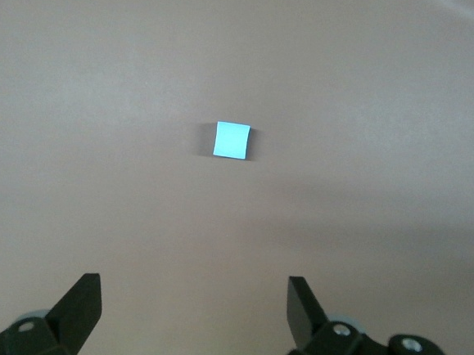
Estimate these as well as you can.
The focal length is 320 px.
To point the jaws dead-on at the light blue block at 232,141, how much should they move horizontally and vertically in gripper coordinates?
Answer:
right by 1.7 inches, up by 3.4 inches
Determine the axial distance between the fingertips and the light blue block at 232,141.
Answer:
16.7 inches
